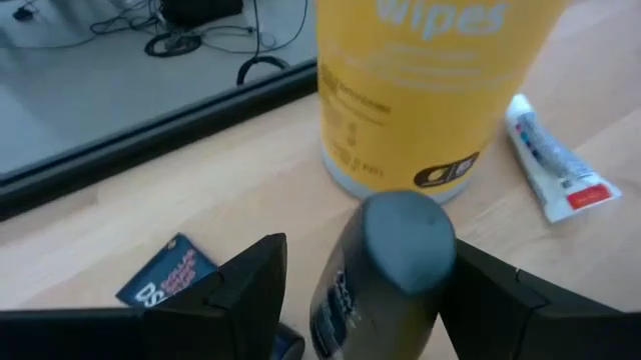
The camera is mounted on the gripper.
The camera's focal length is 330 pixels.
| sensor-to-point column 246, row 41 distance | 194.6 centimeters |
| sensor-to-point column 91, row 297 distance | 17.2 centimeters |
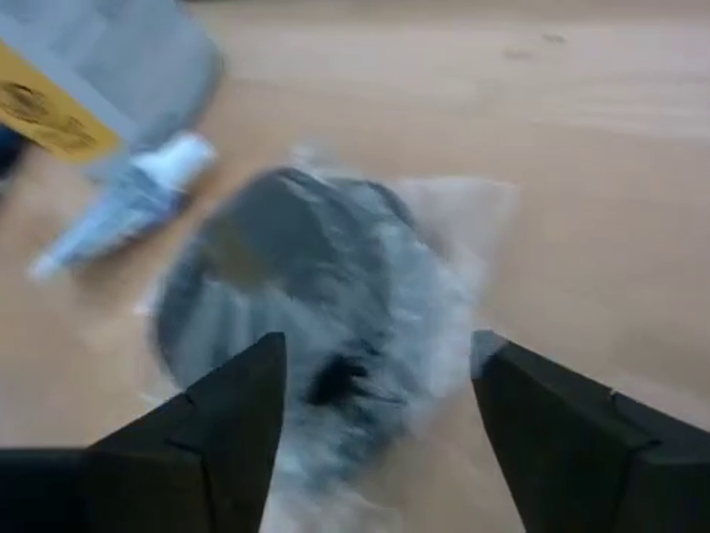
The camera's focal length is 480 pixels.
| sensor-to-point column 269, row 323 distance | 13.5 centimeters |
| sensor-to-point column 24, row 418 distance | 20.9 centimeters |
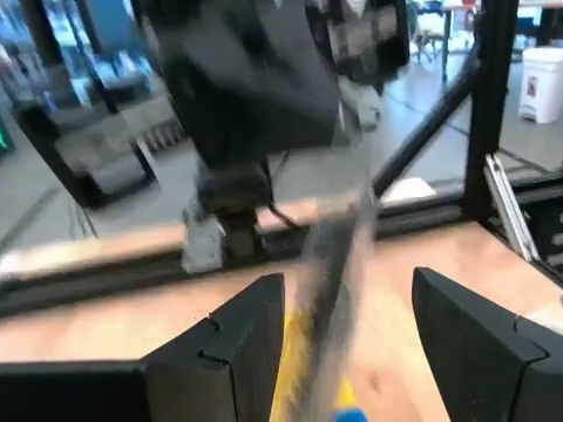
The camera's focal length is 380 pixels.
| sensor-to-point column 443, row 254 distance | 50.3 centimeters |
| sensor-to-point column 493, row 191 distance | 52.1 centimeters |
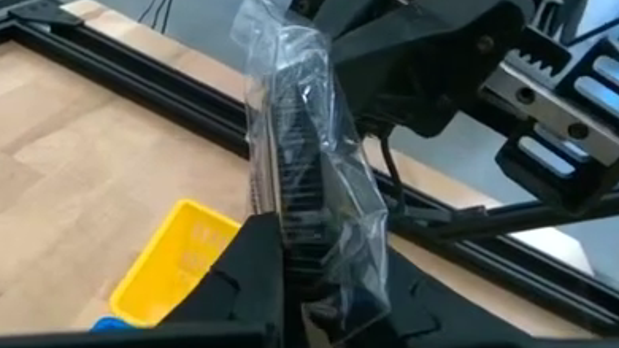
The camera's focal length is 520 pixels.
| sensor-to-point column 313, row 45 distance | 10.2 centimeters |
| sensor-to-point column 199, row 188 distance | 46.7 centimeters |
